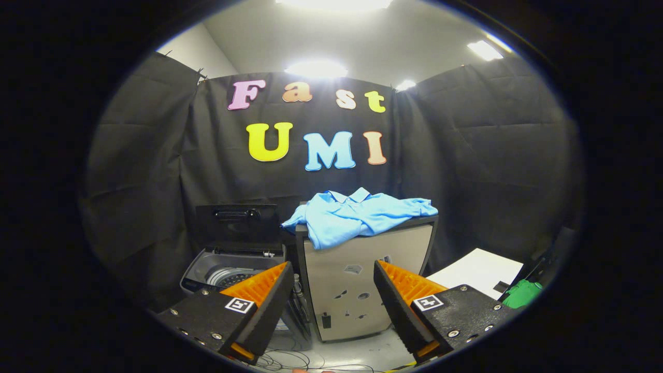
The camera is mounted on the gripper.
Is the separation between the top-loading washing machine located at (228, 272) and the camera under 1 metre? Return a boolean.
True
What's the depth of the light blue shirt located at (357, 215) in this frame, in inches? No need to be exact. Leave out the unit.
15
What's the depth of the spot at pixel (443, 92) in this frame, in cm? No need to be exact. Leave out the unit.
87
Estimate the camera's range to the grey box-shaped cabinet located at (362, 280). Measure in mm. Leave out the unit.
392
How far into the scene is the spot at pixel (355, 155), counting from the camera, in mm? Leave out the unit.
1216
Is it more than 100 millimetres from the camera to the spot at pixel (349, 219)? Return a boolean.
True
